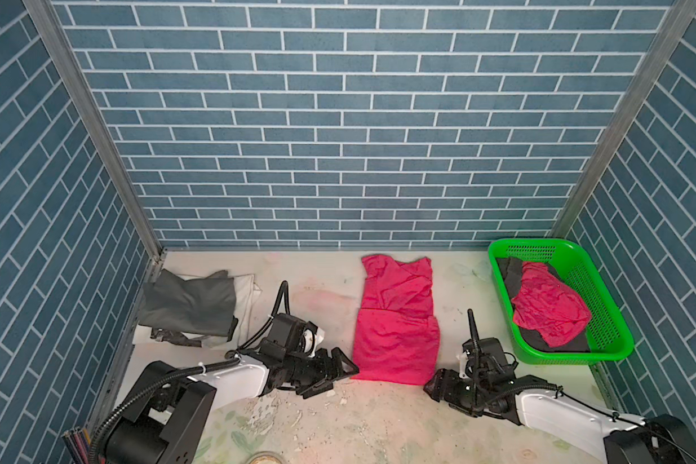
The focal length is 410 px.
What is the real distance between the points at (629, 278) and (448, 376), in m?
0.503
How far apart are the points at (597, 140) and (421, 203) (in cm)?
44.1
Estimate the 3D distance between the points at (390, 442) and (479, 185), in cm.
69.6
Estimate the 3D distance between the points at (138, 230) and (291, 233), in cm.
43.1
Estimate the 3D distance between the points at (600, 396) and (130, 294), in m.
1.212
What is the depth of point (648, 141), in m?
0.888
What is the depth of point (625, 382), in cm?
96.5
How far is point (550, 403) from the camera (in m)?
0.592
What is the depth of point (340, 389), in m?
0.955
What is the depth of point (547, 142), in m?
1.009
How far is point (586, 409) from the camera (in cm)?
54.5
